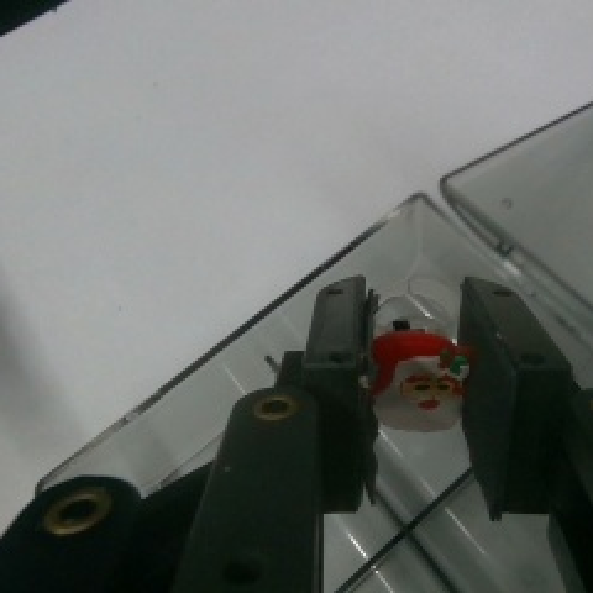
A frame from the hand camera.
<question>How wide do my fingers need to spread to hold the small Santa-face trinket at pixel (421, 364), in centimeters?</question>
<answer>1.4 cm</answer>
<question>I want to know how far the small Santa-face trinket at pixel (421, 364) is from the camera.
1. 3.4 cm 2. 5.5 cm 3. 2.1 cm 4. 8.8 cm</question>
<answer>4</answer>
